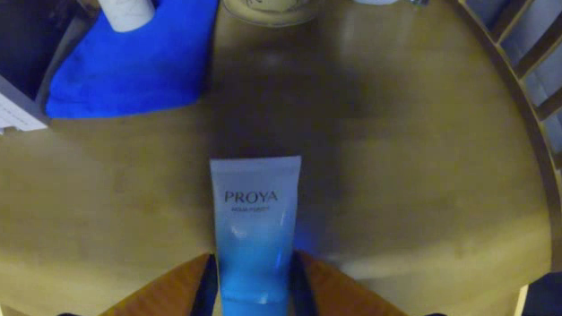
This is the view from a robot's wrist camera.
the spot at pixel (177, 189) camera range ... 6 in
distance from the saucer at pixel (274, 18) to the wooden countertop at pixel (398, 158) ... 6 in
distance from camera to the spot at pixel (268, 12) ... 8 in
